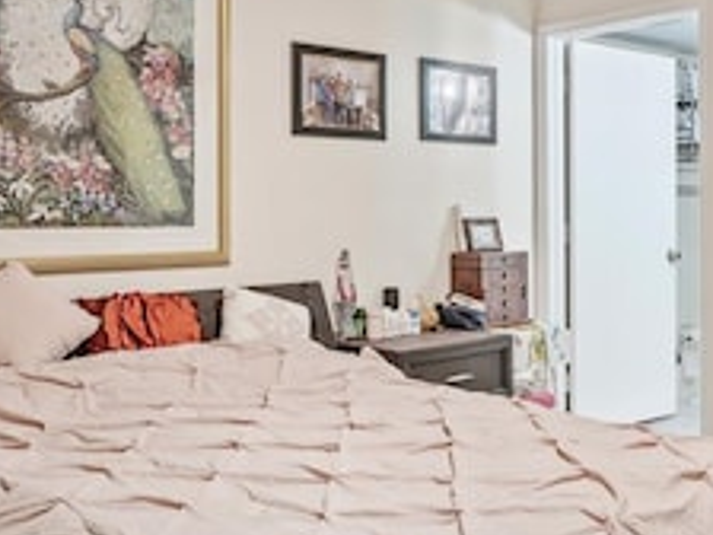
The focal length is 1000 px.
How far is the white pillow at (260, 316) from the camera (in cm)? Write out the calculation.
Edges: (220, 317), (311, 319)
Actual size: about 34.0 cm
Size in pixels = sqrt((311 - 220)^2 + (319 - 317)^2) = 91 px
Distance from the camera = focal length * actual size / size in pixels = 1000 * 34.0 / 91 = 373.6 cm
